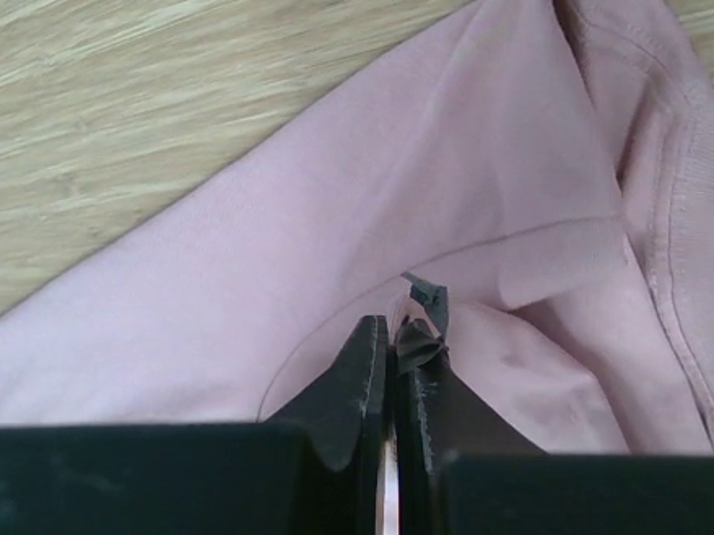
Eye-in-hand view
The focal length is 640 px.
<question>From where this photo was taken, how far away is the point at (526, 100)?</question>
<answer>About 17.1 cm.</answer>
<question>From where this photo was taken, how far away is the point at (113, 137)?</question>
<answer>About 28.4 cm.</answer>
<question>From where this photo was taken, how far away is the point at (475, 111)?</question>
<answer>About 19.0 cm.</answer>
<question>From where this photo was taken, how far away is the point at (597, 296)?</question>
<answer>About 19.6 cm.</answer>
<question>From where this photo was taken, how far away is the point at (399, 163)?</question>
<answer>About 21.4 cm.</answer>
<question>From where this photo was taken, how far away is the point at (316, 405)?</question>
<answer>About 9.2 cm.</answer>
